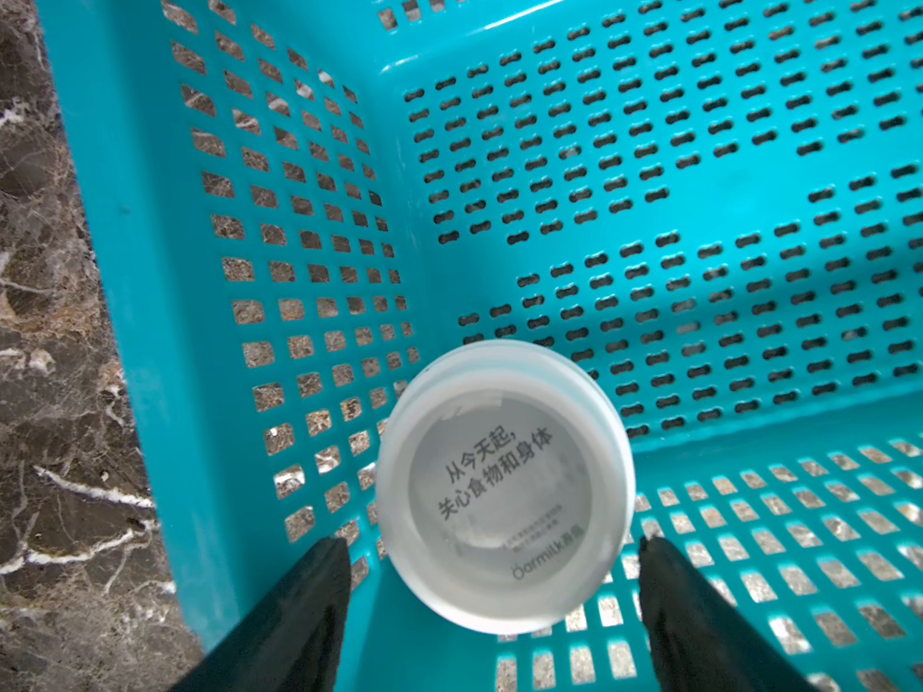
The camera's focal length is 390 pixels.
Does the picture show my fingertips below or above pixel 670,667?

Above

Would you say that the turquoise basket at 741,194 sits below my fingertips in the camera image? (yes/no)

No

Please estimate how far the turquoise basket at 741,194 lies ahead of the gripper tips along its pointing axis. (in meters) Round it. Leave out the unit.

0.11

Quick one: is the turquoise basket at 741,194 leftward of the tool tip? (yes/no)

No

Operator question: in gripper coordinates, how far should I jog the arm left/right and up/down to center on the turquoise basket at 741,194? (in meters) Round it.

0.10 to the right, then 0.06 up

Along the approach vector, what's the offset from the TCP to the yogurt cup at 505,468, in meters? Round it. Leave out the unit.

0.02

